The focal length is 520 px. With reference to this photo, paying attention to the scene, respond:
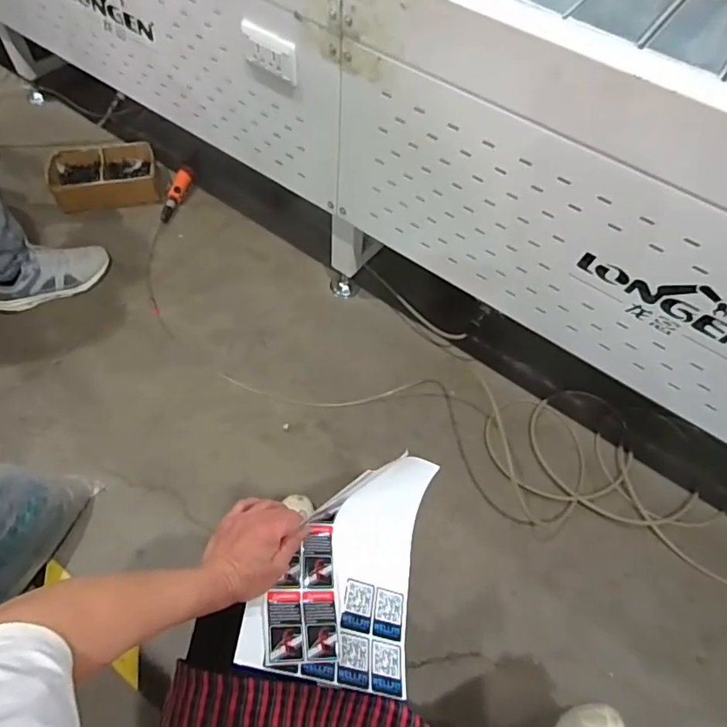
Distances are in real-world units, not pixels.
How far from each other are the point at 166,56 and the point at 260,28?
0.330 m

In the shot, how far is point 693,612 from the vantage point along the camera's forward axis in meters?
0.958

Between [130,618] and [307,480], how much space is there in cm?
67.4

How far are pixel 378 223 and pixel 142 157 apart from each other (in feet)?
2.887

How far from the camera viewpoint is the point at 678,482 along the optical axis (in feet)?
3.655

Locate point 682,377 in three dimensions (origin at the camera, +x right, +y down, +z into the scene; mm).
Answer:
(504, 21, 814)

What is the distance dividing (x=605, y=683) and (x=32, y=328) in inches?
54.53

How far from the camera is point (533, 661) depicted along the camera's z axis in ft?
2.955

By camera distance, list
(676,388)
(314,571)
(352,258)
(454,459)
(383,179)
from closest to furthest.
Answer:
(314,571) < (676,388) < (383,179) < (454,459) < (352,258)

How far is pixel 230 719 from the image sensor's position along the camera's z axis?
1.524 ft

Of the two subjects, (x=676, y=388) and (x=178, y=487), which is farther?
(x=178, y=487)

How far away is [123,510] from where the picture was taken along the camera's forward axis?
0.981 metres

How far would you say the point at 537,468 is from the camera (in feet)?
3.574

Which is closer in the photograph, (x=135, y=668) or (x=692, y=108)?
(x=692, y=108)

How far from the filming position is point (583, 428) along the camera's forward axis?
1147 mm

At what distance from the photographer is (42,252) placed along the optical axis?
1208 mm

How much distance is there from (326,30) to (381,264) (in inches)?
21.84

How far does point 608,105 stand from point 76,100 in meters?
1.729

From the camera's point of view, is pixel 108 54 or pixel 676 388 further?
pixel 108 54

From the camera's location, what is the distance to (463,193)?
0.841m

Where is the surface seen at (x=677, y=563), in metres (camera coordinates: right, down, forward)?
(0.605, 0.386, 0.994)

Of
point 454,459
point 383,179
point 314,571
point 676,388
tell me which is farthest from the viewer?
point 454,459

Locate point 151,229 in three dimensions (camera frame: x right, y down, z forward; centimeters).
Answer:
(-60.1, -38.0, 145.8)
